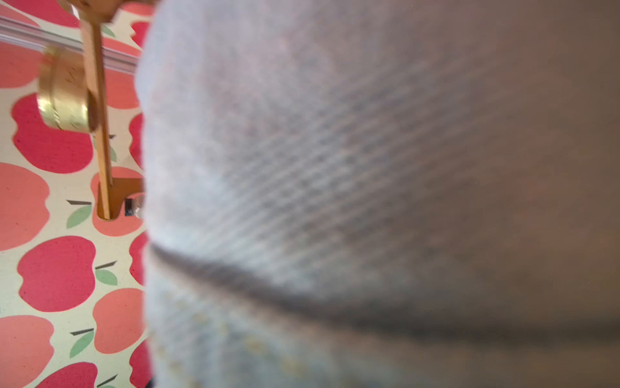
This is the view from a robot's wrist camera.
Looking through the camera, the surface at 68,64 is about 0.260 meters away.
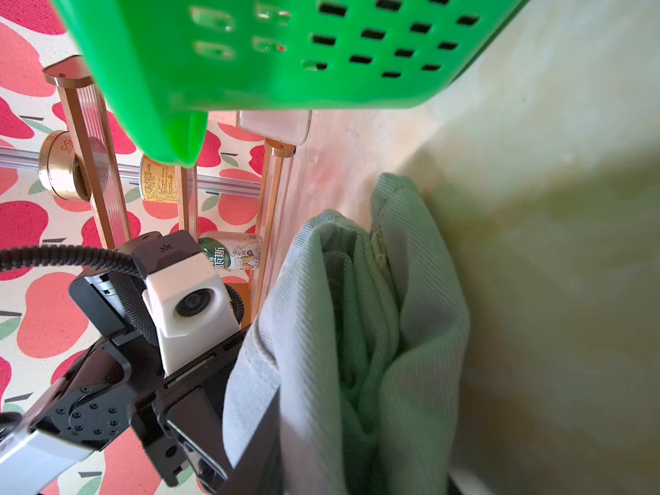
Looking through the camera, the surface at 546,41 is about 0.069 meters away.
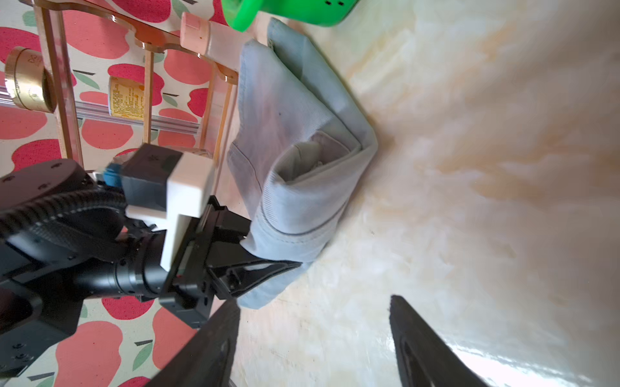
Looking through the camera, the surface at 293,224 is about 0.154 meters away.
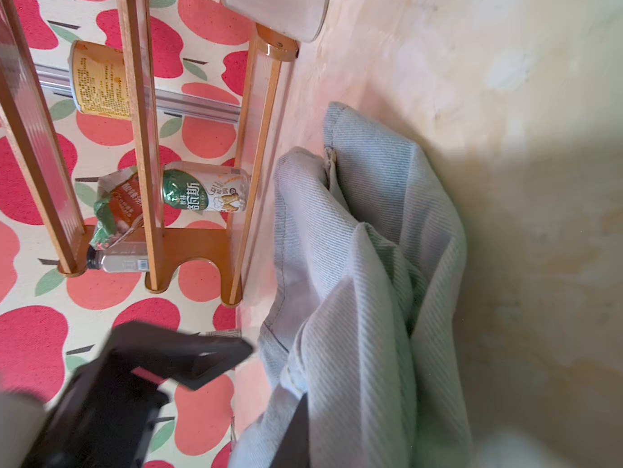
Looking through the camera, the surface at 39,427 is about 0.148 meters away.
